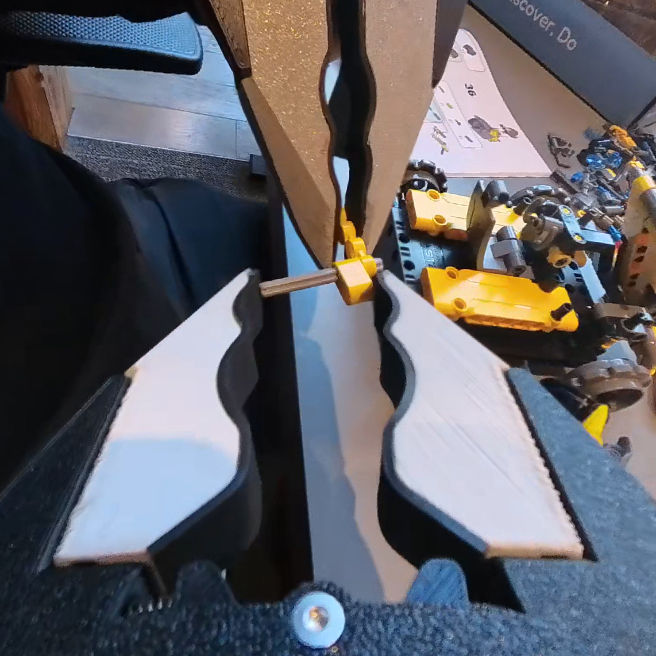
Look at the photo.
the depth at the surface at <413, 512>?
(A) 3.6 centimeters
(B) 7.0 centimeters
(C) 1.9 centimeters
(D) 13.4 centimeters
B
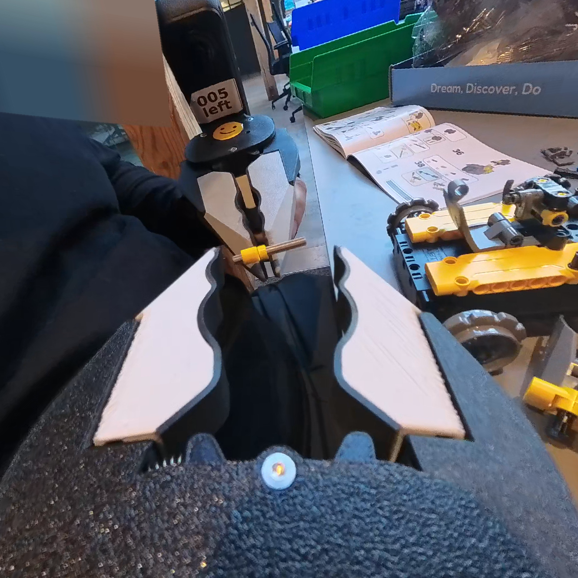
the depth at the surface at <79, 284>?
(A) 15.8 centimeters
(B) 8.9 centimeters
A
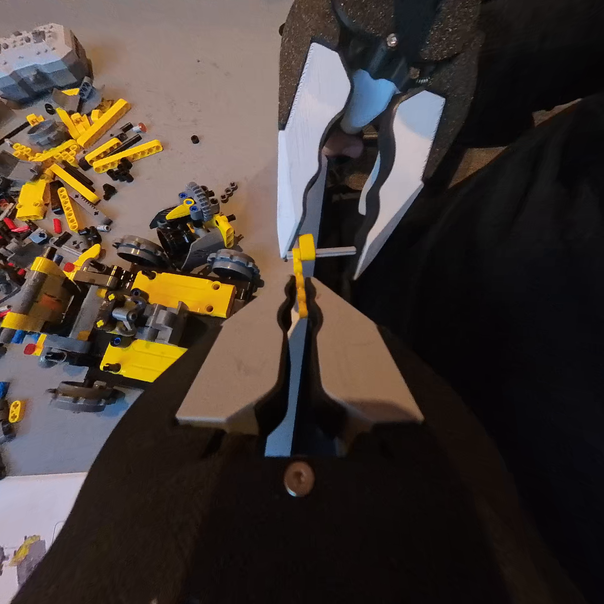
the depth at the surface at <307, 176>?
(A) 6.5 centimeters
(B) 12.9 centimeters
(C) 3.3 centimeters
B
